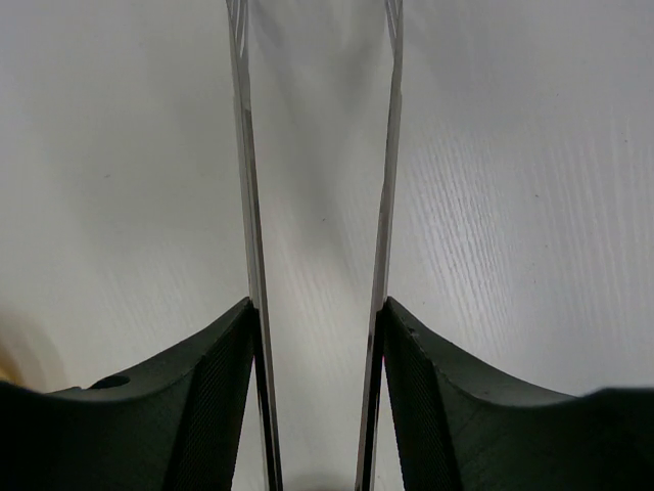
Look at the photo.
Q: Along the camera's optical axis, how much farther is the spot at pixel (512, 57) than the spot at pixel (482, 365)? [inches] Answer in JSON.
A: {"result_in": 4.7}
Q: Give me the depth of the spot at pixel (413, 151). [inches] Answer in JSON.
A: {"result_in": 8.6}
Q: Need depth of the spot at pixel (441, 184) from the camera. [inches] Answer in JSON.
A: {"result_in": 8.8}
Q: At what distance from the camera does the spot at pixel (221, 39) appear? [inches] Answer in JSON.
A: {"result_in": 8.3}
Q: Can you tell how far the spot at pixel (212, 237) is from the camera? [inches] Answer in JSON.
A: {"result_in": 9.4}
